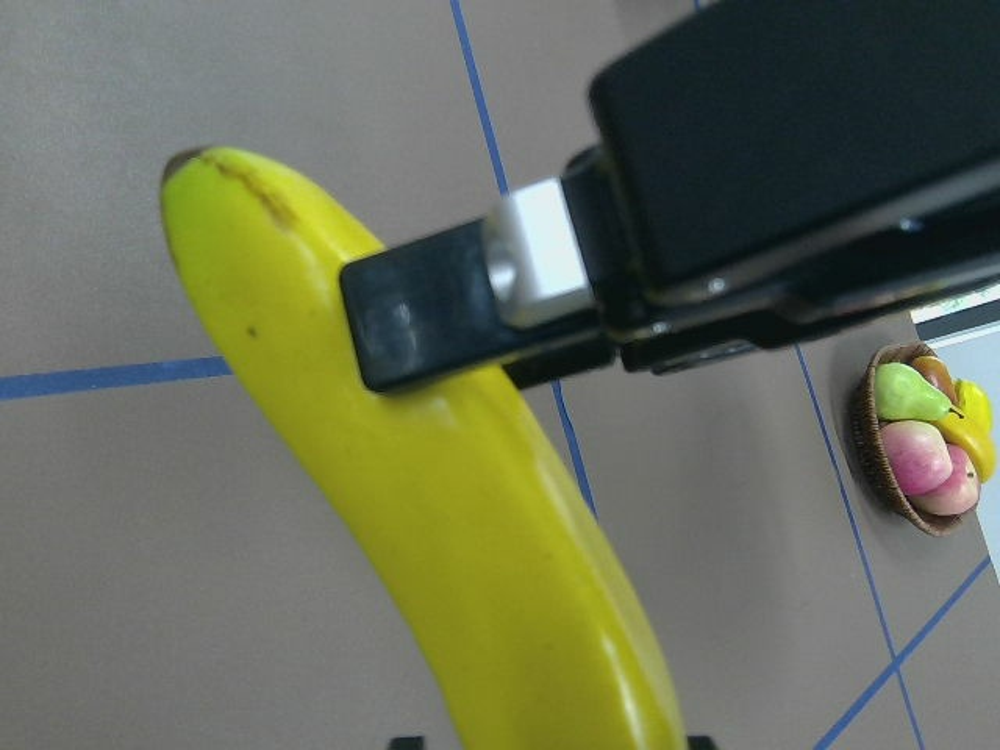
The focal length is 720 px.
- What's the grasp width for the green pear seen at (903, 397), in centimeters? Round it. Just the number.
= 6
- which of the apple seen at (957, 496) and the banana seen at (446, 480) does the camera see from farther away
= apple
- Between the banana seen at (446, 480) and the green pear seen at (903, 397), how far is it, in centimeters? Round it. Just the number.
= 91
